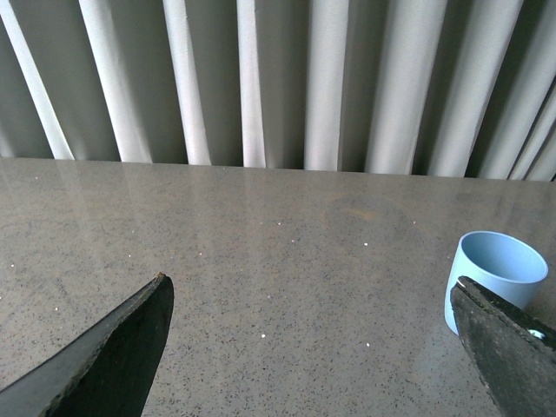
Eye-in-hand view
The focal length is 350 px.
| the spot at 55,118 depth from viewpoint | 70.2 centimetres |
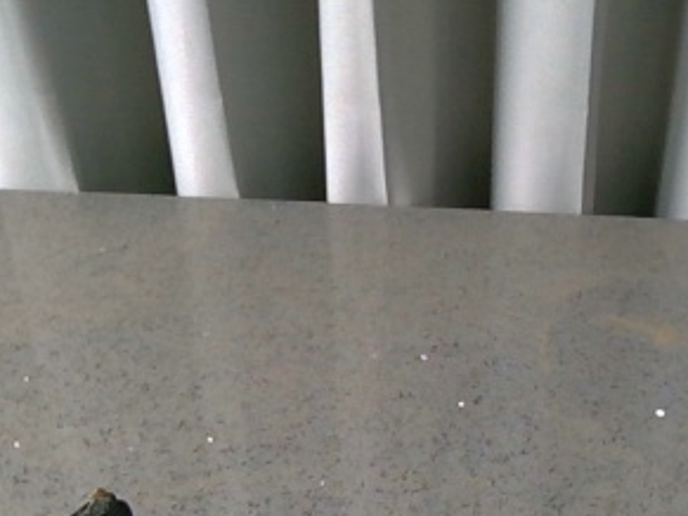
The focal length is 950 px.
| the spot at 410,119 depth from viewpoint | 70.1 centimetres |
